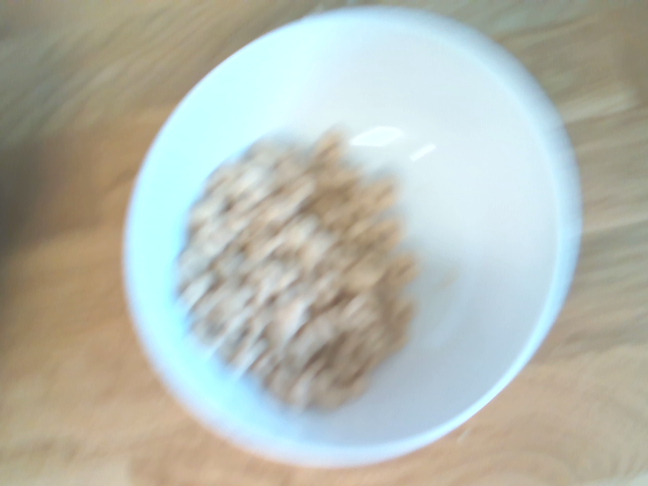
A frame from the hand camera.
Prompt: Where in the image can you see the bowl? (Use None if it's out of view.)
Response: (486, 204)

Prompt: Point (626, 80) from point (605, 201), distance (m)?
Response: 0.058

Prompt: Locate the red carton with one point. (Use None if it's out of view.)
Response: None

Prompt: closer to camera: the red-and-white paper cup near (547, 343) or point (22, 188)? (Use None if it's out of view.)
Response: None

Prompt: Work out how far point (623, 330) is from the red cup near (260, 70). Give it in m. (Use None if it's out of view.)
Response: None

